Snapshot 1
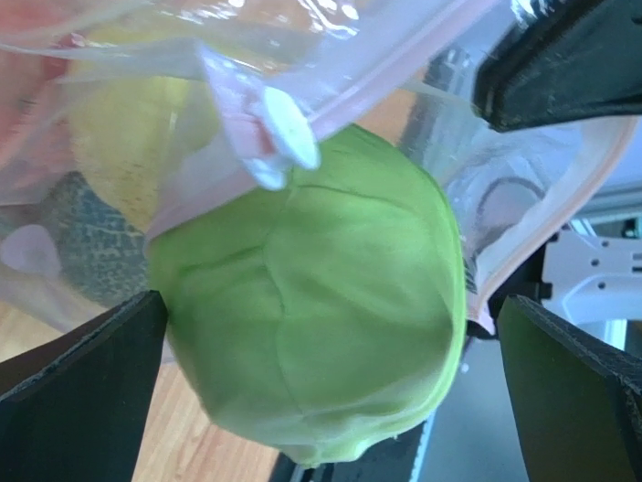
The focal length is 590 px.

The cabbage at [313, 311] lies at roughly 13.7 cm from the camera.
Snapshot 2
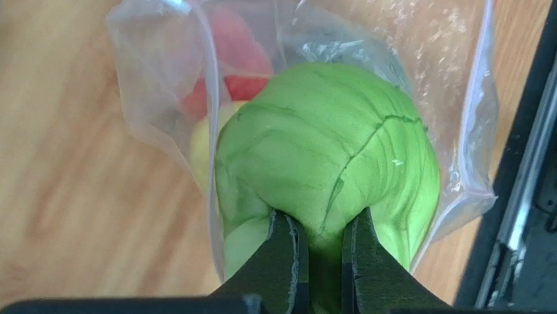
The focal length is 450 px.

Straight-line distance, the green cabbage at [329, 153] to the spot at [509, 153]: 41.4 cm.
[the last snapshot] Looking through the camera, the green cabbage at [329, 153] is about 11.6 cm away.
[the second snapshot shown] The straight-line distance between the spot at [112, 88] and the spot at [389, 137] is 31.7 cm.
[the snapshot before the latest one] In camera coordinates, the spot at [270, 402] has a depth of 14.0 cm.
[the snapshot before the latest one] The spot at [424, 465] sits 56.5 cm from the camera.
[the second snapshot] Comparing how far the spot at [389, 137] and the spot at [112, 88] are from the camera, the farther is the spot at [112, 88].
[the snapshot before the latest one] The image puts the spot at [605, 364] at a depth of 9.6 cm.
